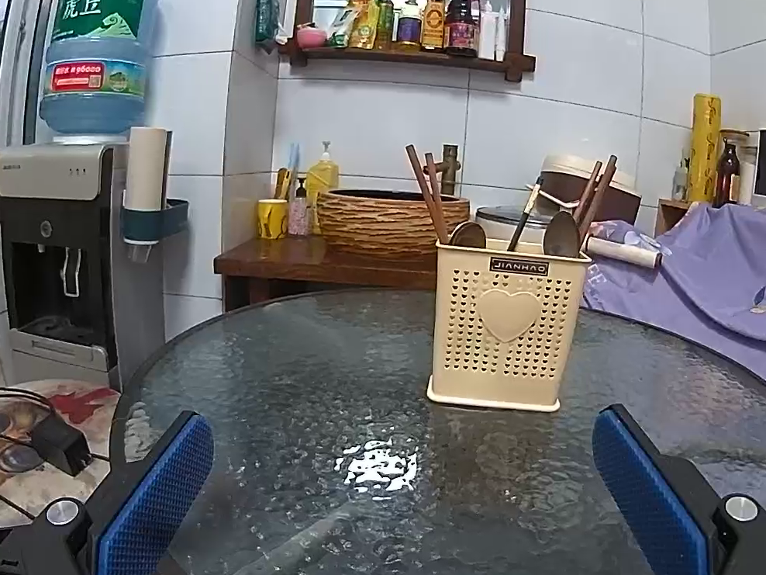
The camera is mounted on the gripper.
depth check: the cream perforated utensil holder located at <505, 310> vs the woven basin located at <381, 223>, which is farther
The woven basin

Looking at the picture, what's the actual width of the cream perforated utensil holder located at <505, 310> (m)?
Approximately 0.13 meters

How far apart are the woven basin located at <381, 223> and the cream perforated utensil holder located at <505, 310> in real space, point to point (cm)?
Approximately 65 centimeters

